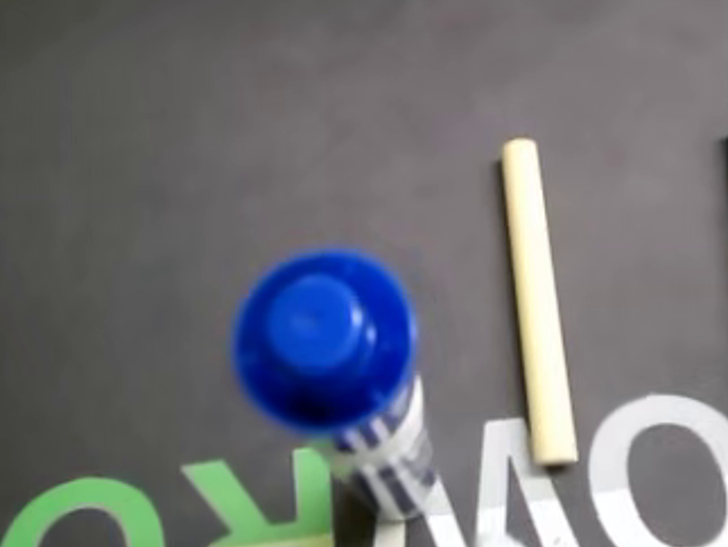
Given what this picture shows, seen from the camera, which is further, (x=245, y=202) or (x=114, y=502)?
(x=245, y=202)

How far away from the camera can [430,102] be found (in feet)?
0.721

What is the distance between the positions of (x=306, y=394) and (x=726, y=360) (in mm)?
145

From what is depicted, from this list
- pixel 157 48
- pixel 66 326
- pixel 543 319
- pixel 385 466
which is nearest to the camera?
pixel 385 466

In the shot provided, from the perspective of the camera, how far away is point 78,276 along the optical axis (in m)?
0.212

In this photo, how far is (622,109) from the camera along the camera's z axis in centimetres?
21.2

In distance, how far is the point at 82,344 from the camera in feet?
0.675

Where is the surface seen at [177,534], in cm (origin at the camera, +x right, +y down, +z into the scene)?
(-4.2, 5.8, 18.8)

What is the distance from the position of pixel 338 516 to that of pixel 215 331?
0.179 feet

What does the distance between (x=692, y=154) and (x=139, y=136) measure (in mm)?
154

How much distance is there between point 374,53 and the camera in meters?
0.227

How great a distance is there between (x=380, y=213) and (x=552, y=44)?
0.073 metres

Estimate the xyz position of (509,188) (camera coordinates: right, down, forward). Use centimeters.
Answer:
(3.8, -2.2, 20.0)

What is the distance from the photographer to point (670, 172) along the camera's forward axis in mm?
204

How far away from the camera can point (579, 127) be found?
0.695 ft

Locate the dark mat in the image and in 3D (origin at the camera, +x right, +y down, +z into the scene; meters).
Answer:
[159, 55], at (-0.061, -0.065, 0.234)

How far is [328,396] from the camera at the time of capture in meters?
0.075

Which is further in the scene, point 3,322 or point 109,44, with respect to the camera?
point 109,44
